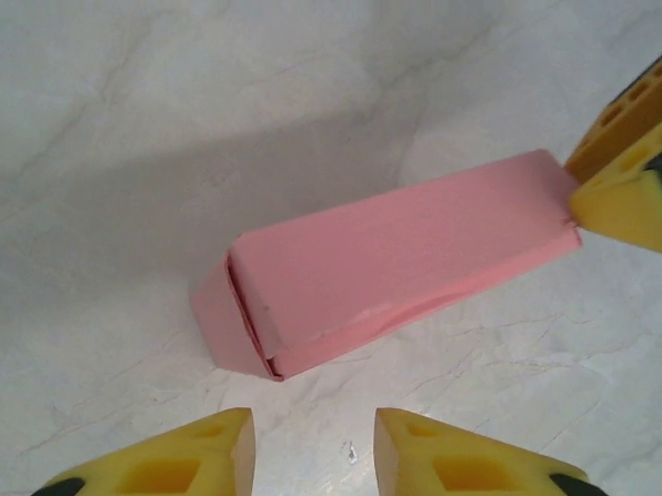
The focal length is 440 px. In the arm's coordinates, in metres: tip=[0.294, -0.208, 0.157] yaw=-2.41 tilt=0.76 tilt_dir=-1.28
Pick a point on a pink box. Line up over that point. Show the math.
Pink box: at (306, 289)
Going straight down, the gripper lands at: (209, 394)
Offset right in the image ≈ 0.009 m
Offset up in the image ≈ 0.036 m
Image right, in the arm's axes = (cos(yaw), sin(yaw)) = (cos(-2.41), sin(-2.41)) = (-0.744, -0.668)
Image up, in the arm's axes = (-sin(yaw), cos(yaw)) = (0.668, -0.744)
Move = offset right · image right + offset up · image up = 0.009 · (-0.744, -0.668) + 0.036 · (0.668, -0.744) = (0.017, -0.033) m
Goal = tip + move = (0.294, -0.208) + (0.017, -0.033) = (0.311, -0.241) m
Length of the move = √(0.017² + (-0.033)²) = 0.037 m
Lined up already (within 0.02 m)? 0.037 ≥ 0.02, so no
